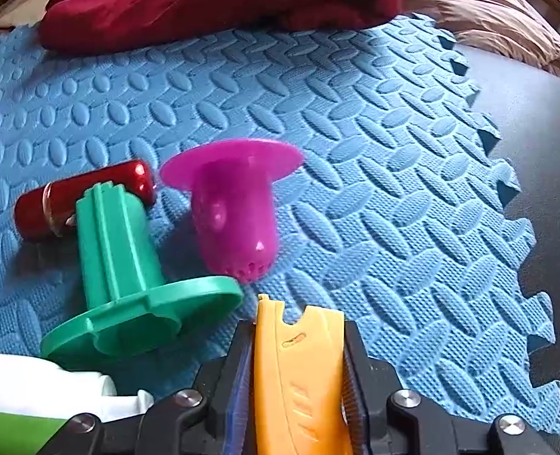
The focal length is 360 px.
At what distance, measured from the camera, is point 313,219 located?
0.526ft

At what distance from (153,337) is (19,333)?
7.7 centimetres

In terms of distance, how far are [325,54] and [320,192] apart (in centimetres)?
13.3

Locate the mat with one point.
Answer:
[362,181]

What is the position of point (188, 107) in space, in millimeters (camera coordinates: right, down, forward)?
(-57, -73, 203)

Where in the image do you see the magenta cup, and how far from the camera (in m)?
[235, 209], 0.123 m

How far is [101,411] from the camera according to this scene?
0.08 meters

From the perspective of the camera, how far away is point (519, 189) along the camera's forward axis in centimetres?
17.9

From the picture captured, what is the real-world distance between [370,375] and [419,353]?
5.1 cm

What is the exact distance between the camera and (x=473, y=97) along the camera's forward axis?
0.748ft

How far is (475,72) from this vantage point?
263 millimetres

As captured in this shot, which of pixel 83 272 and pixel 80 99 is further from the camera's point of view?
pixel 80 99

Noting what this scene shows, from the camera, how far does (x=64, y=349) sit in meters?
0.10

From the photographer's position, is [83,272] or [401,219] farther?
[401,219]

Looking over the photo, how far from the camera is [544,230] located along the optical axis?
0.537ft

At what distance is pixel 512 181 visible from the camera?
0.18 metres

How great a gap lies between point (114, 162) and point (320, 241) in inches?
4.74

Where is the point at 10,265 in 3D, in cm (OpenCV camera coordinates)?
(-14.1, 1.8, 14.4)

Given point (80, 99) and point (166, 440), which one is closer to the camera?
point (166, 440)

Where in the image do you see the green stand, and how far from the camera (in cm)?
(131,284), 10.4 cm
